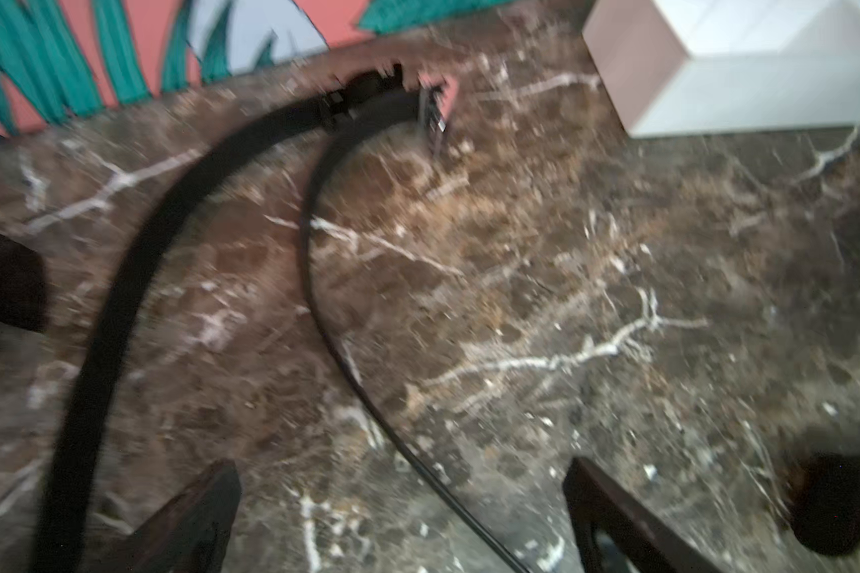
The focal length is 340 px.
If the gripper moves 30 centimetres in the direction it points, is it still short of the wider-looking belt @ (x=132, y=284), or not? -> Nope
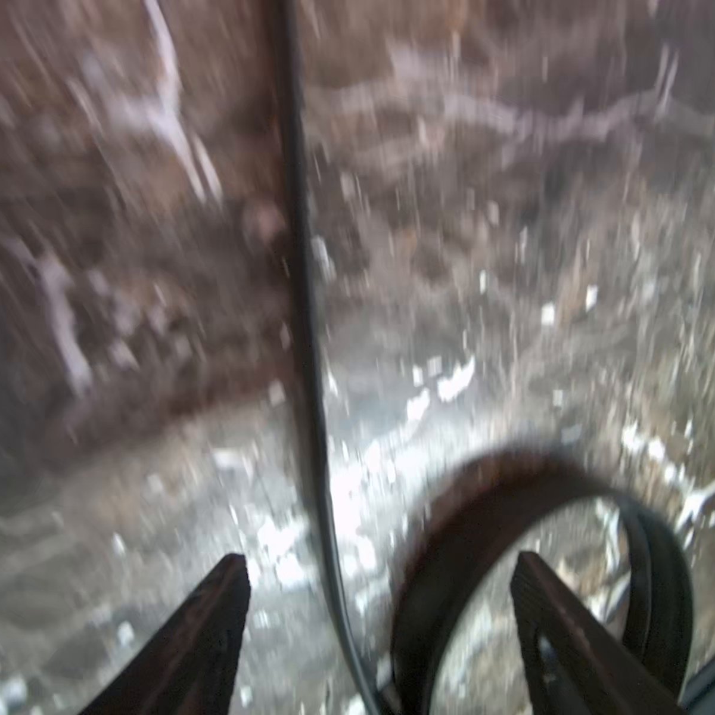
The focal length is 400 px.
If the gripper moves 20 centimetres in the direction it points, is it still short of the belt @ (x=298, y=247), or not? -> Nope
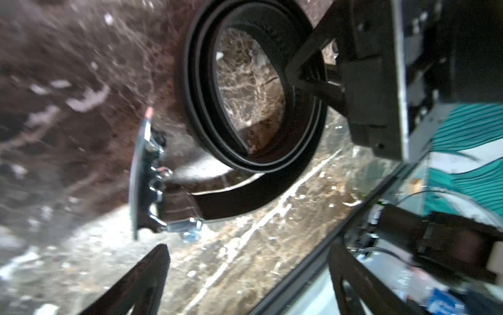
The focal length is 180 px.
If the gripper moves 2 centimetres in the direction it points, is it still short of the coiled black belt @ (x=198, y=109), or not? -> Yep
